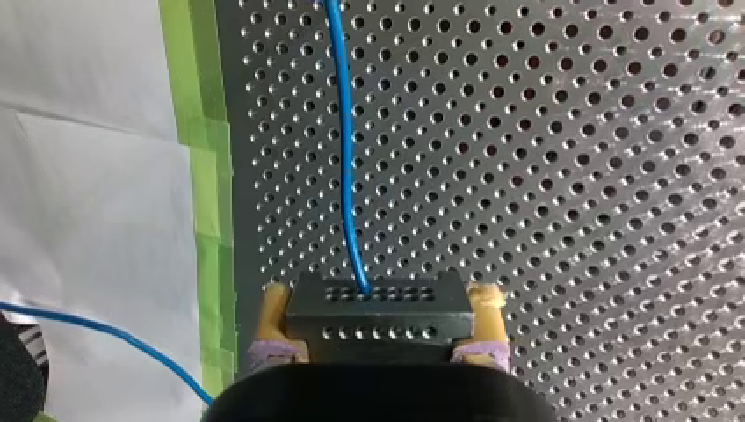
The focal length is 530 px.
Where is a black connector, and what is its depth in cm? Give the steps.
Location: (378, 319)
Edges: (285, 318), (471, 316)
Apparent size = sqrt((471 - 285)**2 + (318 - 316)**2) = 186 px
Actual size ~ 3.8 cm
Depth = focal length * actual size / apparent size = 530 * 3.8 / 186 = 10.8 cm
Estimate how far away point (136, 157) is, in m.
0.47
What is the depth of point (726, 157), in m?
0.32
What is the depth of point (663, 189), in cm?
33.4
